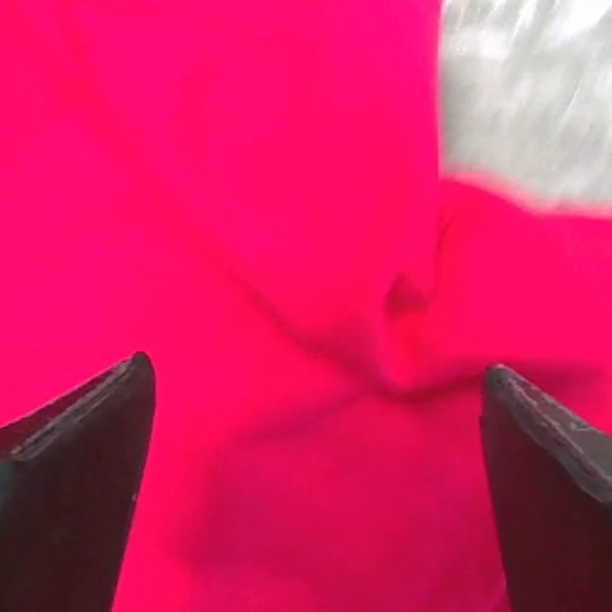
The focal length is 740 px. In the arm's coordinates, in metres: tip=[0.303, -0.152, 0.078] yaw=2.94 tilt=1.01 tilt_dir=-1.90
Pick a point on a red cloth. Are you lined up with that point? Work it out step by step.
Red cloth: at (97, 131)
Spot straight below the gripper: (281, 378)
Error right in the image ≈ -0.054 m
Error up in the image ≈ 0.069 m
Image right, in the arm's axes = (cos(yaw), sin(yaw)) = (cos(2.94), sin(2.94)) = (-0.980, 0.200)
Image up, in the arm's axes = (-sin(yaw), cos(yaw)) = (-0.200, -0.980)
Move = error right × image right + error up × image up = -0.054 × (-0.980, 0.200) + 0.069 × (-0.200, -0.980) = (0.039, -0.078) m
Goal = tip + move = (0.303, -0.152) + (0.039, -0.078) = (0.342, -0.230) m
Distance to move = √(0.039² + (-0.078)²) = 0.087 m
Lined up (within 0.02 m)? 0.087 ≥ 0.02, so no
